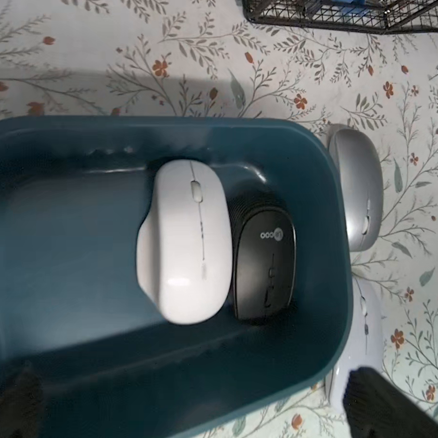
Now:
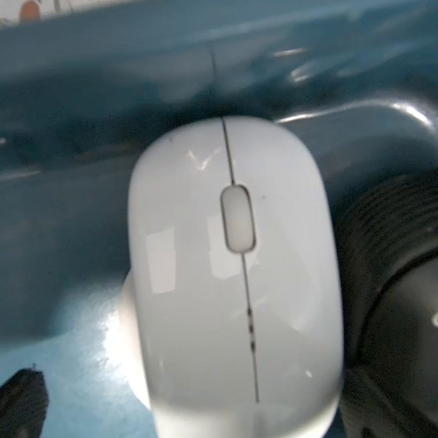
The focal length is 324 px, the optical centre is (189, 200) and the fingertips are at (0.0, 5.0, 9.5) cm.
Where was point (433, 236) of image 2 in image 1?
[259, 206]
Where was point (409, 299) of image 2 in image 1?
[252, 227]
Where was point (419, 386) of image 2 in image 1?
[257, 260]
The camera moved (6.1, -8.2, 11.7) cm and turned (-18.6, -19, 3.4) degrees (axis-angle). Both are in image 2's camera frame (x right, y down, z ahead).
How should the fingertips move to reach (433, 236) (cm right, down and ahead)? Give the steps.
Match in image 1: (259, 206)
Lens distortion: small
Corrected for the turn = (259, 206) rotated by (18.6, 19, -3.4) degrees = (391, 80)
Shift in y = 80 - 236 = -156 px
Pixels from centre = 80 - 200 = -120 px
Depth = (focal length * move down - pixels from centre * move ahead) / shift = (324 * (-8.2) - (-120) * 11.7) / (-156) = (-2656.8 - (-1404)) / (-156) = -1252.8 / (-156) = 8.0 cm
Right of the camera = (x - centre x) * depth / focal length = (433 - 189) * 8.0 / 324 = 6.0 cm
Down from the camera = (y - centre y) * depth / focal length = (236 - 200) * 8.0 / 324 = 0.9 cm
From the fingertips = (right, down, depth) - fingertips = (6.0, 0.9, 8.0) - (0.0, 5.0, 9.5) = (6.0, -4.1, -1.5) cm
Between the fingers? no
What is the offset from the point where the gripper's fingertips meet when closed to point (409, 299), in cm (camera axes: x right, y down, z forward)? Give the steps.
Match in image 1: (252, 227)
Lens distortion: small
Corrected for the turn = (252, 227) rotated by (18.6, 19, -3.4) degrees = (379, 107)
Shift in y = 107 - 299 = -192 px
Pixels from centre = 107 - 200 = -93 px
Depth = (focal length * move down - pixels from centre * move ahead) / shift = (324 * (-8.2) - (-93) * 11.7) / (-192) = (-2656.8 - (-1088.1)) / (-192) = -1568.7 / (-192) = 8.2 cm
Right of the camera: about 5.6 cm
Down from the camera: about 2.3 cm
From the fingertips = (right, down, depth) - fingertips = (5.6, 2.3, 8.2) - (0.0, 5.0, 9.5) = (5.6, -2.7, -1.3) cm
Between the fingers? no
